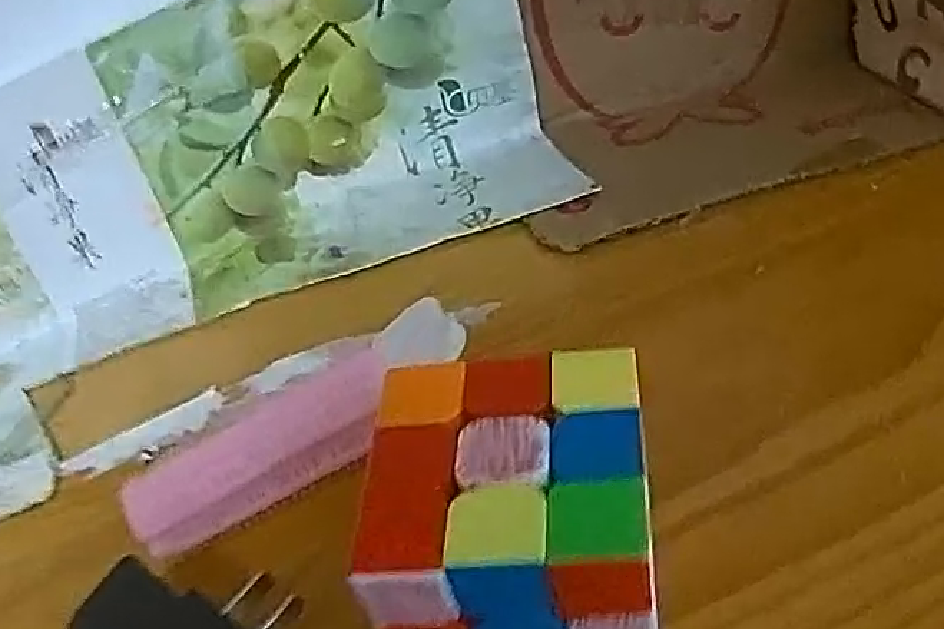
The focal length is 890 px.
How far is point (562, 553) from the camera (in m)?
0.149
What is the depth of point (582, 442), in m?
0.164
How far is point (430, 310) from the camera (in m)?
0.244
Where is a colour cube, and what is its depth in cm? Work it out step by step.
Position in the image: (504, 515)
Edge pixels: (355, 542), (650, 521)
Size in pixels = √((650 − 355)² + (542 − 521)²) = 296 px
True size ≈ 5.3 cm
Distance from the camera = focal length × true size ÷ size in pixels = 890 × 5.3 ÷ 296 = 15.9 cm
